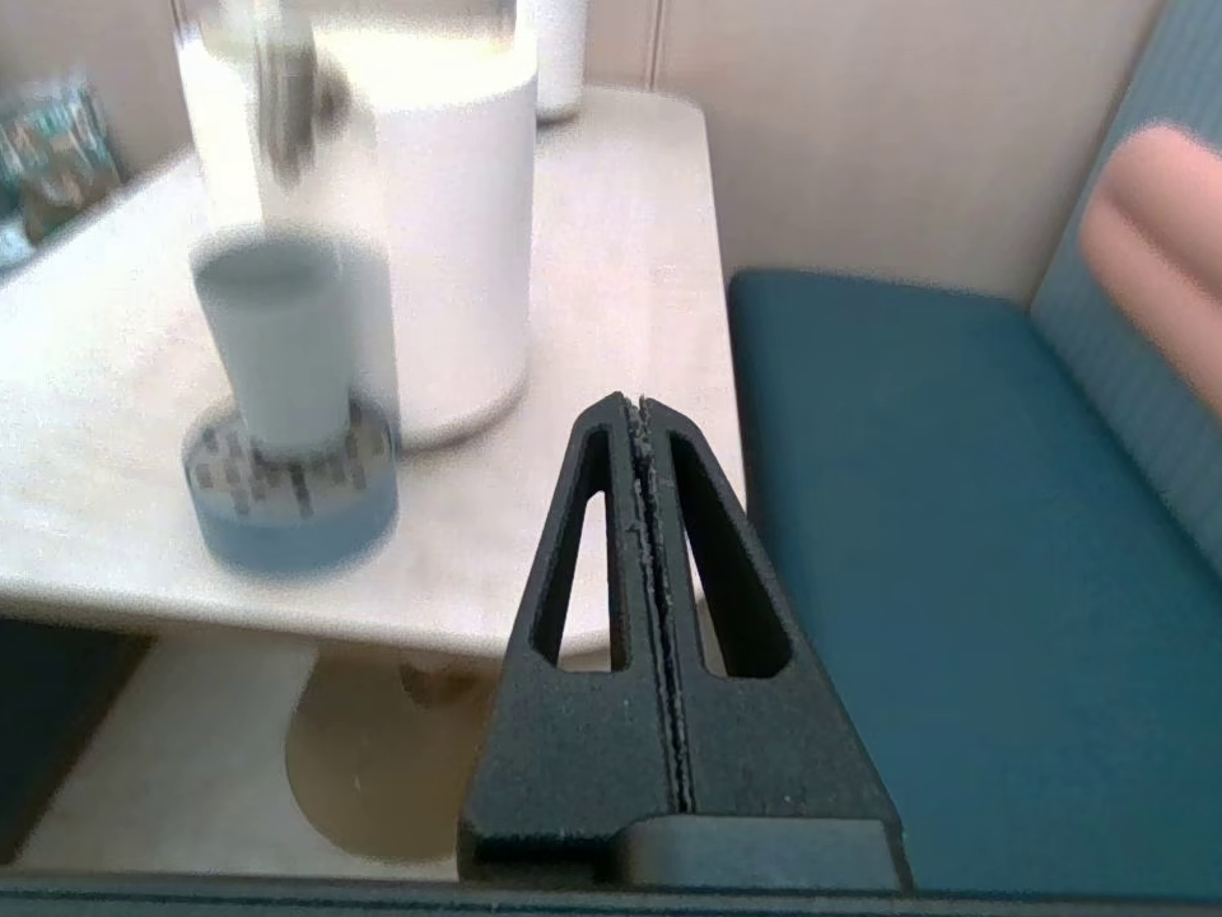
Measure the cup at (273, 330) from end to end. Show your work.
Physical size: about 12.5 cm
Endpoints: (263, 231), (287, 455)
Apparent size = sqrt((287 - 263)^2 + (455 - 231)^2) = 225 px
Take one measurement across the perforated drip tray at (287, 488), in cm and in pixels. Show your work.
Physical size: about 11.2 cm
Endpoints: (189, 489), (395, 487)
Apparent size = sqrt((395 - 189)^2 + (489 - 487)^2) = 206 px
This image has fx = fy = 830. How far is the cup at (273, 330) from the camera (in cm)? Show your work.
Depth = focal length * physical size / apparent size = 830 * 12.5 / 225 = 46.1 cm
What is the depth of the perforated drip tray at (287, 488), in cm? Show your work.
Depth = focal length * physical size / apparent size = 830 * 11.2 / 206 = 45.1 cm
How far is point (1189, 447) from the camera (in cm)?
100.7
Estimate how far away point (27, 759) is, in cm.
100.7
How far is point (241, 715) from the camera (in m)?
1.235
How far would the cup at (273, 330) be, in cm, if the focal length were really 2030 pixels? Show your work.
Depth = focal length * physical size / apparent size = 2030 * 12.5 / 225 = 112.8 cm
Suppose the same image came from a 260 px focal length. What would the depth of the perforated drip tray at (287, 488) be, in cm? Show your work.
Depth = focal length * physical size / apparent size = 260 * 11.2 / 206 = 14.1 cm
